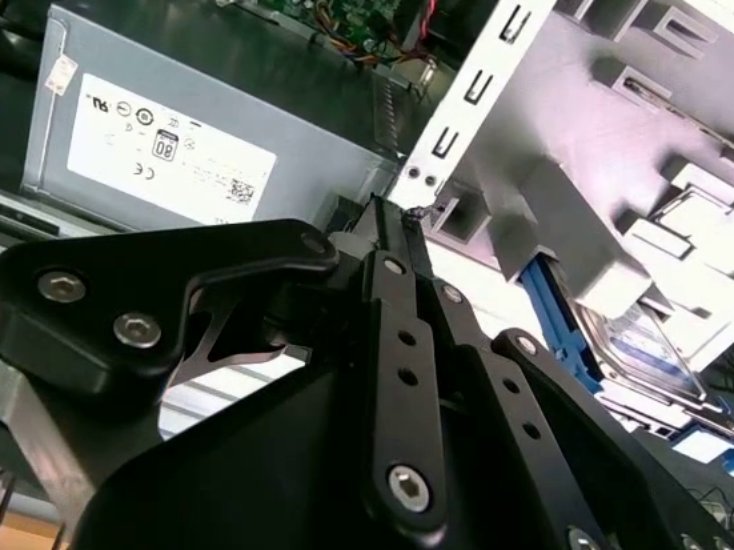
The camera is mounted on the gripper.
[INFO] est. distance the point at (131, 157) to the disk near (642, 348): 0.30 m.
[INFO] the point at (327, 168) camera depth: 0.21 m.
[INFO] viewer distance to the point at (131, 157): 0.21 m.
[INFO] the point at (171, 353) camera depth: 0.07 m.
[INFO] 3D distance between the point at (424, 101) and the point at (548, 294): 0.14 m.
